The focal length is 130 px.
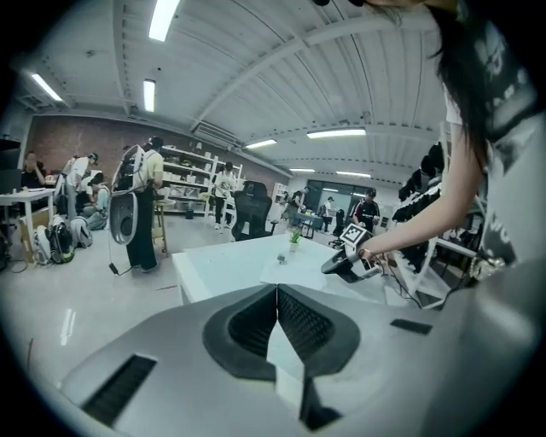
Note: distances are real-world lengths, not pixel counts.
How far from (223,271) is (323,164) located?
5.03 m

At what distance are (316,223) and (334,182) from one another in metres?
2.09

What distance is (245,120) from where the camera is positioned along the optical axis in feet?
9.38

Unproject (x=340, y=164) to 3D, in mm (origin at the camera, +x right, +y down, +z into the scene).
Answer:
(2346, -1962, 4071)

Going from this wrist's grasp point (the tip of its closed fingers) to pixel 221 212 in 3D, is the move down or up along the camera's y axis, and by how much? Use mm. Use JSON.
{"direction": "up", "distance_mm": 216}

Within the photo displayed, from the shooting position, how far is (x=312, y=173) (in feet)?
15.99

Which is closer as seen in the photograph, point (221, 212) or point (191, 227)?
point (191, 227)

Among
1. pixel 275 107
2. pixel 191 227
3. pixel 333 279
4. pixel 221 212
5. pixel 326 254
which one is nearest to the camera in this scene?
pixel 333 279

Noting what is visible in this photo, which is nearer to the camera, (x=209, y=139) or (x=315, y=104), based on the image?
(x=315, y=104)

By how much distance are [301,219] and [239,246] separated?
11.220ft

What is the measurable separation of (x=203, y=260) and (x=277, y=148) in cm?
473.5

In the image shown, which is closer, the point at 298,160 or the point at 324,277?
the point at 324,277

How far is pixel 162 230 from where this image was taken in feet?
4.56

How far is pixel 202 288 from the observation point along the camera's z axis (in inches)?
10.16

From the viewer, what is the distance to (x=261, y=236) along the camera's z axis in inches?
66.94

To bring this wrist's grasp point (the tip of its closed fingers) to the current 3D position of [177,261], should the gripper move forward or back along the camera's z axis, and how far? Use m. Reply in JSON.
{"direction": "forward", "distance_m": 0.217}

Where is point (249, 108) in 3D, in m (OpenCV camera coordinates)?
(-0.567, -2.501, 2.347)

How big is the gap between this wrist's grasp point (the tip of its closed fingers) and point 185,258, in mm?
392

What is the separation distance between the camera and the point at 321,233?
4219 mm

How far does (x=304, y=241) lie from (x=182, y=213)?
4008 mm

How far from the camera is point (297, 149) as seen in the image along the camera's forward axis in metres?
4.03

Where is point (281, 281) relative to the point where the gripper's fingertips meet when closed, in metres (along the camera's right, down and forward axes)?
(0.014, 0.133, 0.254)

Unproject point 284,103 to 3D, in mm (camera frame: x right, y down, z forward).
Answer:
(195, -2304, 2041)

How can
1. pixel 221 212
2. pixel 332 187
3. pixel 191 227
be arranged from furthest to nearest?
pixel 332 187
pixel 221 212
pixel 191 227

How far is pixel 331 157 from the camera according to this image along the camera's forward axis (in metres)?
3.94

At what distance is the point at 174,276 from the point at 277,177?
4.85 metres

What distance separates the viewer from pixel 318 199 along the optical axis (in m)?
4.74
